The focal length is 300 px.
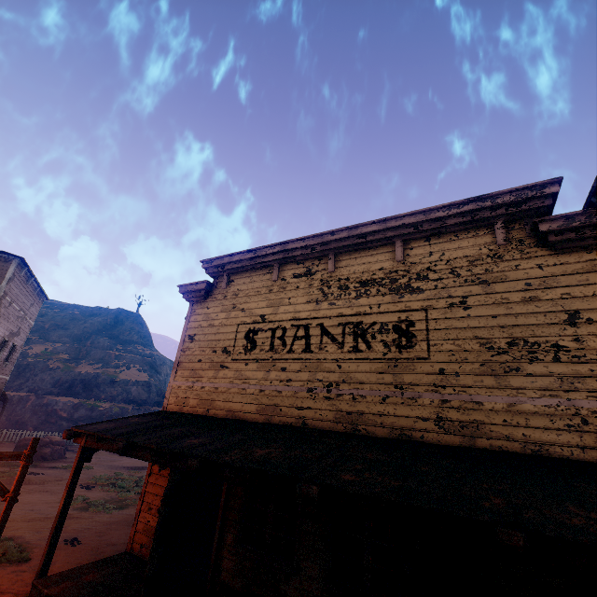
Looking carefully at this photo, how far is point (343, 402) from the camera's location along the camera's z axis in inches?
242

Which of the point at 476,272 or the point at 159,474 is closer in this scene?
the point at 476,272

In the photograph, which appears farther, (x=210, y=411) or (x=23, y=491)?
(x=23, y=491)

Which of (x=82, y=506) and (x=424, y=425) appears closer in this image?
(x=424, y=425)

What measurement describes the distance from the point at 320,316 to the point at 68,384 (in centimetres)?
4031

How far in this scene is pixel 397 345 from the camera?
6.05 meters

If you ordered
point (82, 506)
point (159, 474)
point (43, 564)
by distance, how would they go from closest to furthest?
point (43, 564) < point (159, 474) < point (82, 506)

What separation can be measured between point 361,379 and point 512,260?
12.0 ft

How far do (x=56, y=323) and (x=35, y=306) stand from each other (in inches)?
1410

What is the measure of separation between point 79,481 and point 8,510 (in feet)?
41.9

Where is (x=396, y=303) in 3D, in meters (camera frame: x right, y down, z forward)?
(2.11, 0.11, 6.41)

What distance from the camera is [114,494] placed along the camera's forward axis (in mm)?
15047

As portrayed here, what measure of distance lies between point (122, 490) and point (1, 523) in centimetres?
1141

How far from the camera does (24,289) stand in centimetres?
1894

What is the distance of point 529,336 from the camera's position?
504 cm

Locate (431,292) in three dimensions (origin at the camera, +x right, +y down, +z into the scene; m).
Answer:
(2.73, -0.12, 6.13)

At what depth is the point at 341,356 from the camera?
655 cm

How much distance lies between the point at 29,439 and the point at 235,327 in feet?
74.1

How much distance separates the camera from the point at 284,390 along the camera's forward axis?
691cm

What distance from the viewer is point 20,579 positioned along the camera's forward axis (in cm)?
750

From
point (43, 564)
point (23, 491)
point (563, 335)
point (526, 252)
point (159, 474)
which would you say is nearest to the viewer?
point (563, 335)

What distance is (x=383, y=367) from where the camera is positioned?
19.8 ft

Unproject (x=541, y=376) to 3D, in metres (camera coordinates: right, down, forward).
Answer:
(3.88, 1.24, 4.77)
